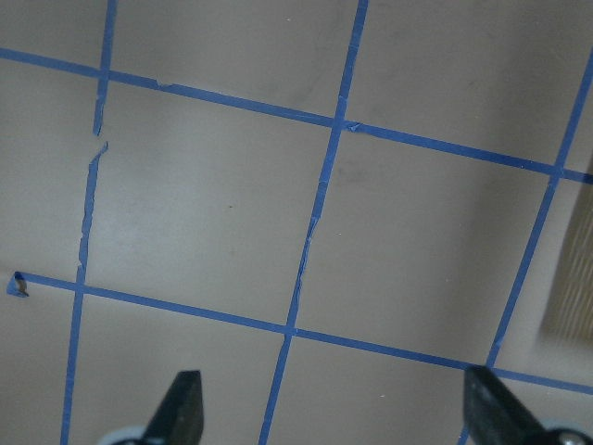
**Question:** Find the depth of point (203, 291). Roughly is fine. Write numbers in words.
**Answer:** Forty-nine centimetres

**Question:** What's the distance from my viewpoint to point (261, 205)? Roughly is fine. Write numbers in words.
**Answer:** Forty-seven centimetres

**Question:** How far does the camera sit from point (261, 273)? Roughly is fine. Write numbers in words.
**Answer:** Forty-eight centimetres

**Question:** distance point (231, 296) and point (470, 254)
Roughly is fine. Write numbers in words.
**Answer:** Twenty-seven centimetres

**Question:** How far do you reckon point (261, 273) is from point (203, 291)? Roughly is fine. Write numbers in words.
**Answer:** Seven centimetres

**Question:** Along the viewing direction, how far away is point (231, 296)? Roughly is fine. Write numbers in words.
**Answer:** Forty-nine centimetres

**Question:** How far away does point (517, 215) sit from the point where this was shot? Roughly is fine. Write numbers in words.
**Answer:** Forty-six centimetres

